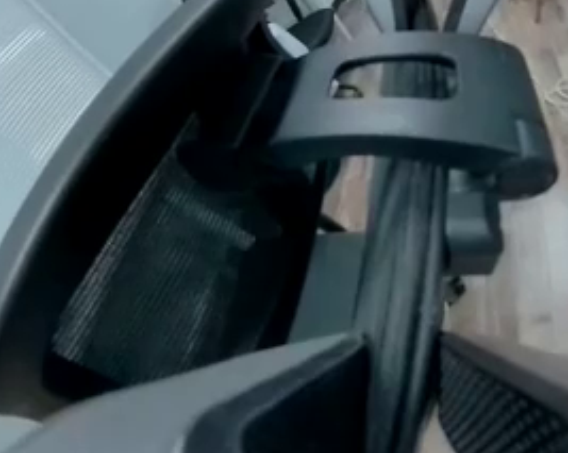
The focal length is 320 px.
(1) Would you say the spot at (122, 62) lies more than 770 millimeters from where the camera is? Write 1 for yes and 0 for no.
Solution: 1
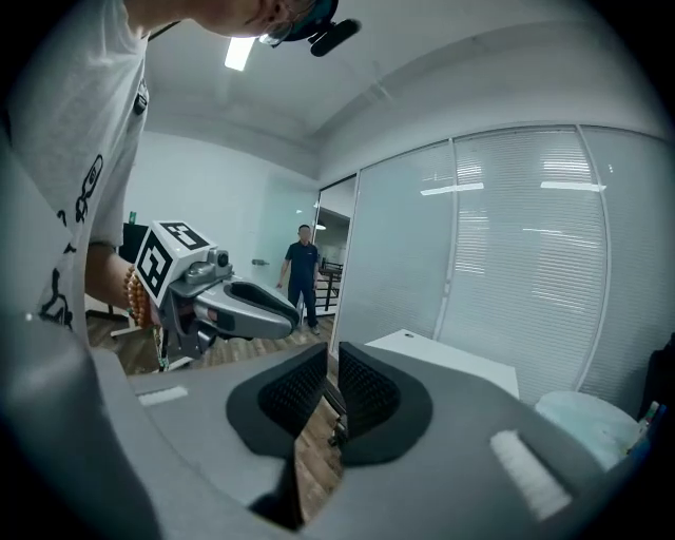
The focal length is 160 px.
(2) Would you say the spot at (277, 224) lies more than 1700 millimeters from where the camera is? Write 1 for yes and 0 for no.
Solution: 1
